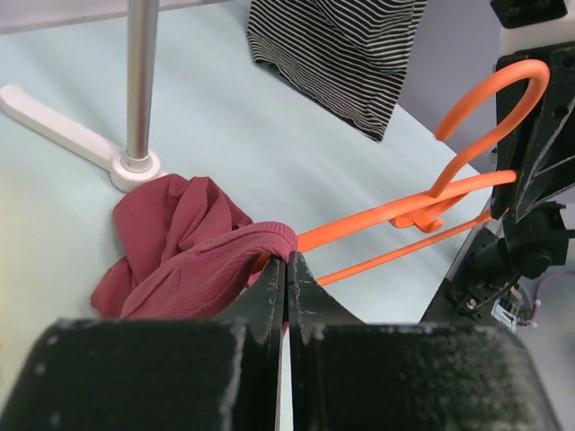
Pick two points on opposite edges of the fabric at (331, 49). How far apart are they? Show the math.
Real size ≈ 33.5 cm
Edges: (248, 26), (405, 71)
Size in the image = √((405 - 248)² + (71 - 26)²) = 163 px
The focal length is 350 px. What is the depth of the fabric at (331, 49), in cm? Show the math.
Depth = focal length · real size / size in the image = 350 · 33.5 / 163 = 71.9 cm
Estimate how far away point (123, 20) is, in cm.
60.7
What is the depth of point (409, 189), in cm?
63.9
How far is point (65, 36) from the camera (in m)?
0.535
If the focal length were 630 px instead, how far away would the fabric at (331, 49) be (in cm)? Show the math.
Depth = focal length · real size / size in the image = 630 · 33.5 / 163 = 129.5 cm
